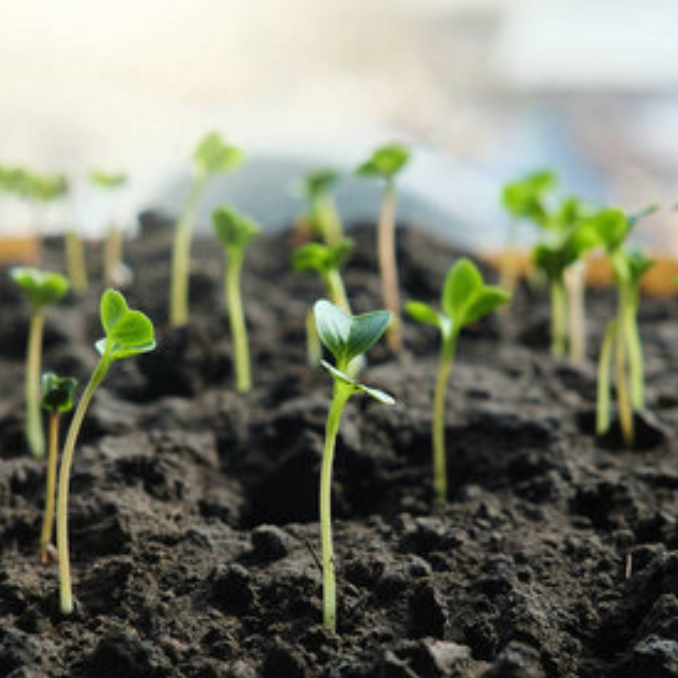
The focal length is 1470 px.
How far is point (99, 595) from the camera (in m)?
0.265
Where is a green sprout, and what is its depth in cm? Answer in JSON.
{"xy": [346, 353], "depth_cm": 25.2}
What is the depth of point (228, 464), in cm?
31.4
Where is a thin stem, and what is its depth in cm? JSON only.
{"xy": [65, 481], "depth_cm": 26.1}
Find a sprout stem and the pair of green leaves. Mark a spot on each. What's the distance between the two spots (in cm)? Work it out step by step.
Sprout stem: at (326, 501), depth ≈ 25.3 cm
Pair of green leaves: at (459, 299), depth ≈ 29.3 cm
Gap across the image ≈ 4.6 cm
Depth gap = 29.3 − 25.3 = 4.0 cm
Distance = √(gap across the image² + depth gap²) = √(4.6² + 4.0²) = 6.1 cm
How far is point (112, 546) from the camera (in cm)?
27.8
